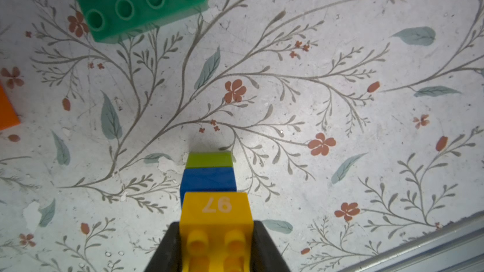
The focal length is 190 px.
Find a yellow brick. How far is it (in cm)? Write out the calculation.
Location: (216, 216)
Edges: (181, 237), (251, 237)
Size in the image = 251 − 181 = 70 px
Physical size ≈ 2.9 cm
Distance from the camera = focal length × physical size / size in the image = 190 × 2.9 / 70 = 7.9 cm
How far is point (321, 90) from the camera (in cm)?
12.6
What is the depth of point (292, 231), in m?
0.160
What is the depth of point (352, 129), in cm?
13.3
